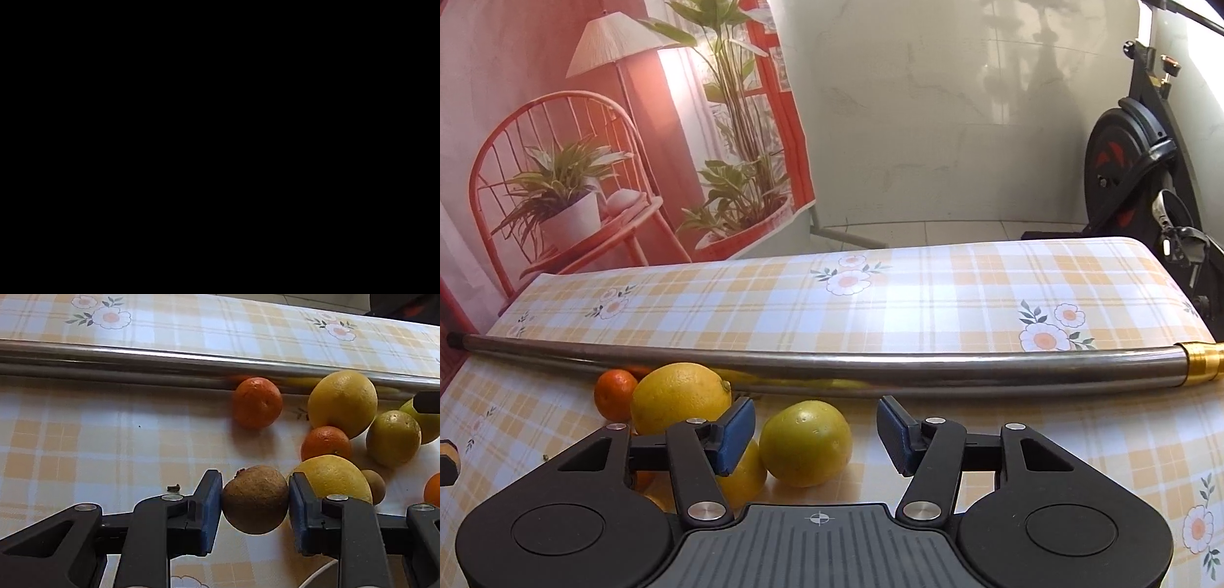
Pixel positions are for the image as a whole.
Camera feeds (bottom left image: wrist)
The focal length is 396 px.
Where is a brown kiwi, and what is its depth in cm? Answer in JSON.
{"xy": [255, 505], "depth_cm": 13.2}
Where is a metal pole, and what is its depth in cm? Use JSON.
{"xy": [49, 355], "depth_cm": 26.7}
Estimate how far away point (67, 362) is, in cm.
27.2
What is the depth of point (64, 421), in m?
0.257
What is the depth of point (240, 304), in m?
0.459
